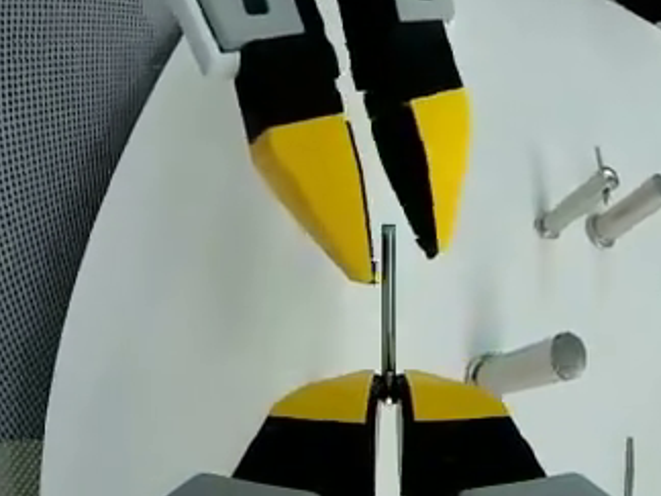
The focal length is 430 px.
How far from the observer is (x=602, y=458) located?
0.193m

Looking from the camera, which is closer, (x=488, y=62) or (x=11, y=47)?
(x=11, y=47)

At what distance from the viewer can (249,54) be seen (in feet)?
0.306

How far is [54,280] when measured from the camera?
202mm

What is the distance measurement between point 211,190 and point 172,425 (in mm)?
116

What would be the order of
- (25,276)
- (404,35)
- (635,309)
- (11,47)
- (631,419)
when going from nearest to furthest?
(404,35)
(11,47)
(25,276)
(631,419)
(635,309)

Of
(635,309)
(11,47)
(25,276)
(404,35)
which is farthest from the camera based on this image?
(635,309)

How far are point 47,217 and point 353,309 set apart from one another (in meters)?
0.167

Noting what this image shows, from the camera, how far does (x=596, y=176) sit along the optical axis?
0.639ft

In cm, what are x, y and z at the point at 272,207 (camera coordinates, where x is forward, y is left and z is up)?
(21.8, 2.9, 2.0)

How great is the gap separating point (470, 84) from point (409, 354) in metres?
0.198

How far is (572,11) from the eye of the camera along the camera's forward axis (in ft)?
1.244

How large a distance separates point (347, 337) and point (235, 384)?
0.184 feet

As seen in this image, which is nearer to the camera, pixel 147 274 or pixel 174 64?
pixel 147 274

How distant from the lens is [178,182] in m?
0.213

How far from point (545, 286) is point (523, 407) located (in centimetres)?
7.3

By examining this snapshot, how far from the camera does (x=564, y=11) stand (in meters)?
0.373

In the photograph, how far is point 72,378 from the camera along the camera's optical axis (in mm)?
166

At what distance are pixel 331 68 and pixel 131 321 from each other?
0.146m

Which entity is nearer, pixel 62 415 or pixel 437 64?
pixel 437 64

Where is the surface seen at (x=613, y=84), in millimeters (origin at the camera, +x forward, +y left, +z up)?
(336, -276, 152)

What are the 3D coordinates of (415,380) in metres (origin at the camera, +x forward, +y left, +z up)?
(0.114, -0.023, -0.037)

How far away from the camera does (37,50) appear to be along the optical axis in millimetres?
165
